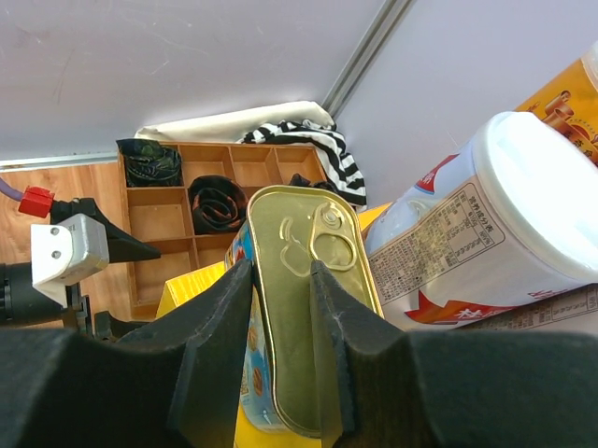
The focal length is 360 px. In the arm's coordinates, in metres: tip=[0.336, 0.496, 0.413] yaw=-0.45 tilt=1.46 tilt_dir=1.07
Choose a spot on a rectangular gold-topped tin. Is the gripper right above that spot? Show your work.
Rectangular gold-topped tin: at (297, 226)
Going straight down, the gripper lands at: (280, 269)
Gap right in the image ≈ 0.006 m
Gap up in the image ≈ 0.020 m
Image right, in the arm's axes = (cos(yaw), sin(yaw)) = (cos(-0.45), sin(-0.45)) = (0.900, -0.435)
Image up, in the arm's axes = (-sin(yaw), cos(yaw)) = (0.435, 0.900)
Move = gap right * image right + gap up * image up = 0.006 * (0.900, -0.435) + 0.020 * (0.435, 0.900) = (0.014, 0.015) m
Goal = tip + move = (0.336, 0.496) + (0.014, 0.015) = (0.350, 0.511) m
Distance to move = sqrt(0.014^2 + 0.015^2) = 0.021 m
Lined up (within 0.02 m)? 0.021 >= 0.02, so no
